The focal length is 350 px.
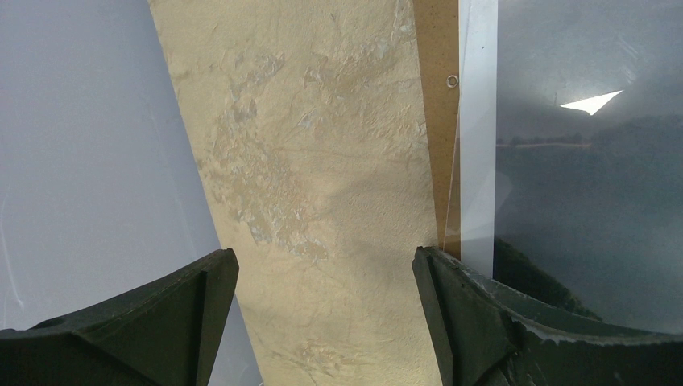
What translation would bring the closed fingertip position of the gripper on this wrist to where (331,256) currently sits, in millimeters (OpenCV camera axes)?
(-1, 9, 45)

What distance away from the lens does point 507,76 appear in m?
0.111

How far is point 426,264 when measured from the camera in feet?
0.472

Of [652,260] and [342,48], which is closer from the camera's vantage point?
[652,260]

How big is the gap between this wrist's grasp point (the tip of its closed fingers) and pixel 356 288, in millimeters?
48

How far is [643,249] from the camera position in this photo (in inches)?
3.94

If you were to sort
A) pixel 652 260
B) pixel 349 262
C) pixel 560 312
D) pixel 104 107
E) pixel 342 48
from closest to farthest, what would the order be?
pixel 560 312 → pixel 652 260 → pixel 342 48 → pixel 349 262 → pixel 104 107

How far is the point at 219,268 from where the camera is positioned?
0.414ft

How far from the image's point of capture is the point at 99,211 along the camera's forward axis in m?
0.251

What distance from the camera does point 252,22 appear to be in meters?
0.181

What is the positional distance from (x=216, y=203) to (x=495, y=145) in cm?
20.6

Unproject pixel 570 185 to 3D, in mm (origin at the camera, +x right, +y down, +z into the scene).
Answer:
(70, -3, 107)

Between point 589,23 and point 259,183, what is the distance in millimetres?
177

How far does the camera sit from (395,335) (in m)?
0.178

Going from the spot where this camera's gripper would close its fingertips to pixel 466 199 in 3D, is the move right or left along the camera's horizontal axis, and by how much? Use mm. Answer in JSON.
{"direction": "right", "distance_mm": 53}

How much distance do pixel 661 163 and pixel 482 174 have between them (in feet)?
0.158

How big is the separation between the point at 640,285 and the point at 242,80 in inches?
7.94

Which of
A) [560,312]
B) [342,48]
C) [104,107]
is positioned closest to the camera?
[560,312]

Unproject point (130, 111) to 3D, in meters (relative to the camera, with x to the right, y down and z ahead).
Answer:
(-0.170, -0.067, 0.269)

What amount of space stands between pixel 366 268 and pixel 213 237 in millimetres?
161

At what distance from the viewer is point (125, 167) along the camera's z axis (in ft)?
0.870

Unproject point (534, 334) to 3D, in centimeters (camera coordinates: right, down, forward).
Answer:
(3.5, 2.5, 6.3)

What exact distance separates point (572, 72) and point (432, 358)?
0.134 metres

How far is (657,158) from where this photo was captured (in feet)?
0.304

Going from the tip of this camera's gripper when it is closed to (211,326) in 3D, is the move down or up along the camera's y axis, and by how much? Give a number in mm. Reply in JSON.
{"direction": "down", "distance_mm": 20}

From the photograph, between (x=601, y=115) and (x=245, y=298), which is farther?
(x=245, y=298)

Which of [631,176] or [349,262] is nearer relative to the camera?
[631,176]
